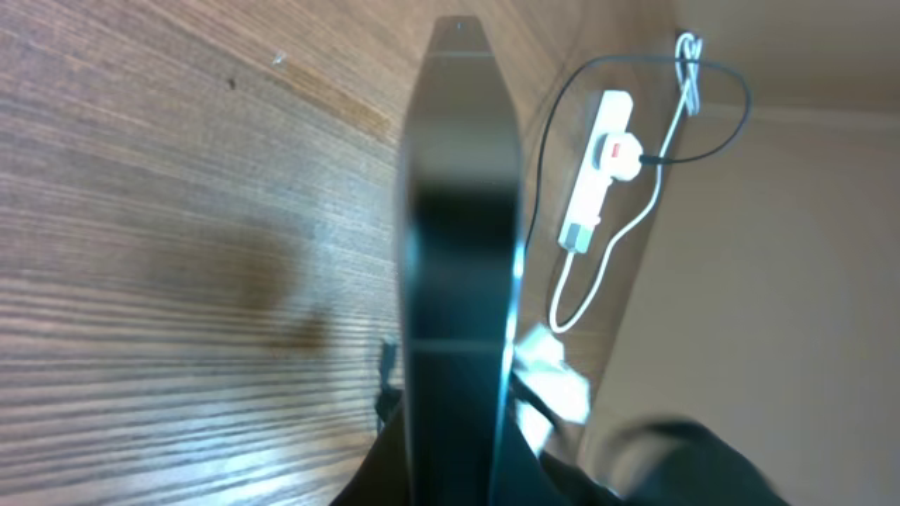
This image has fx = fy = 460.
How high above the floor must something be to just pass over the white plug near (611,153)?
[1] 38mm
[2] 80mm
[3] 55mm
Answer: [3]
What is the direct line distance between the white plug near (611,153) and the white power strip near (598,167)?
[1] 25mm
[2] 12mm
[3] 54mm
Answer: [1]
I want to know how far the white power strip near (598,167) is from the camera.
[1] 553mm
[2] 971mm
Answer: [1]
